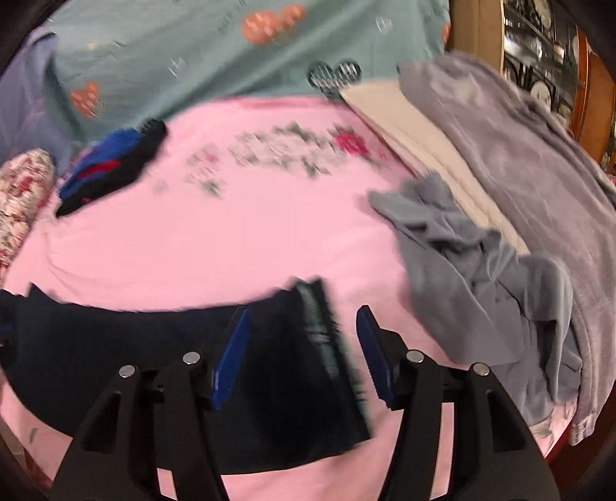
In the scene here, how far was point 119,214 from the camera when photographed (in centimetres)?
30.7

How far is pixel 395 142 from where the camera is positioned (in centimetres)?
35.6

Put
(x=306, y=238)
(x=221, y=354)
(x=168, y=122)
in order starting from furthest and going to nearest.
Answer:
(x=168, y=122), (x=306, y=238), (x=221, y=354)

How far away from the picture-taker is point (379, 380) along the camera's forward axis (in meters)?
0.075

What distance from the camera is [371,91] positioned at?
16.25 inches

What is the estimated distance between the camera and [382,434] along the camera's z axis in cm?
11.9

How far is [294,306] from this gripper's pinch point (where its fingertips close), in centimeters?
4.3

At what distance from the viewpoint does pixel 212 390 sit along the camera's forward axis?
0.062m

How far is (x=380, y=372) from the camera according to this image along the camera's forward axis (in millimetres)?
76

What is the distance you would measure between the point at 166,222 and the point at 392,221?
0.298 meters

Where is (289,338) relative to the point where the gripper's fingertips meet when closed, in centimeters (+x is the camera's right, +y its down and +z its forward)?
(-1.2, 2.4, 2.8)

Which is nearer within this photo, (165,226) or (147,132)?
(165,226)

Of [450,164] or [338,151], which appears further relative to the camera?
[338,151]

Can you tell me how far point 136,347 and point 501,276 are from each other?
13.23 inches

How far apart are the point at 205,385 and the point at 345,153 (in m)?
0.394

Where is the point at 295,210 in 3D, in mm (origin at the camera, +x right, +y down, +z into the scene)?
(-12, -49, 286)

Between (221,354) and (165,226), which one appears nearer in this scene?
(221,354)

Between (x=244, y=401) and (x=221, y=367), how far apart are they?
0.284 ft

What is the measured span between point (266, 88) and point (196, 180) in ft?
1.203

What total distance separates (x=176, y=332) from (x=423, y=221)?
27.4 centimetres

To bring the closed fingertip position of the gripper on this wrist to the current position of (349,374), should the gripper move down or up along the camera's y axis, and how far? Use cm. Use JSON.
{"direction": "down", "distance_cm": 4.4}

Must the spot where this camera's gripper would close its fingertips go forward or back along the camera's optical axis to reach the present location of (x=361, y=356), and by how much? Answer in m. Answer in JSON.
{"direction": "forward", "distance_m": 0.036}

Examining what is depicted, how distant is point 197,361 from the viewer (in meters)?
0.070

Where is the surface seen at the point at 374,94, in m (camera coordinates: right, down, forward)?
(0.146, -0.331, 0.405)

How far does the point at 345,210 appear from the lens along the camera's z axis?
286 mm

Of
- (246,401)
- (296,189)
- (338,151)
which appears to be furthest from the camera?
(338,151)

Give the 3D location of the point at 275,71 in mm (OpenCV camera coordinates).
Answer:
(-77, -463, 477)
